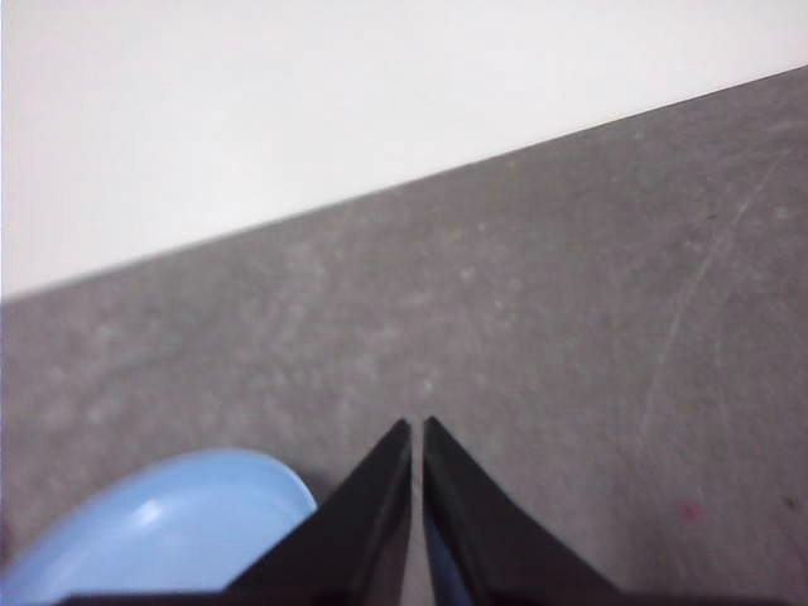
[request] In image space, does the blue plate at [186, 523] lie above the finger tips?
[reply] No.
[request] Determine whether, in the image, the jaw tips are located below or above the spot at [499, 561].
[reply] In the image, the jaw tips are above the spot at [499, 561].
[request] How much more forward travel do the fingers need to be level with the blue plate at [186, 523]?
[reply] About 15.7 centimeters along the axis.
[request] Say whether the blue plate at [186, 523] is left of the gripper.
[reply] yes
